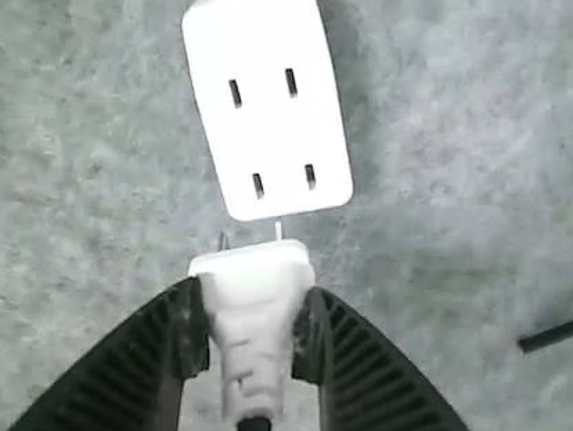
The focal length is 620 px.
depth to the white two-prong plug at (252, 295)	11.7 centimetres.
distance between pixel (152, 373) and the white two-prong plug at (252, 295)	2.5 centimetres.
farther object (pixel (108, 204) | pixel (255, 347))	Pixel (108, 204).
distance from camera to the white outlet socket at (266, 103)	13.0 centimetres.
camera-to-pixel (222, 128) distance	13.4 centimetres.
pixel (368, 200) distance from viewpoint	16.1 centimetres.
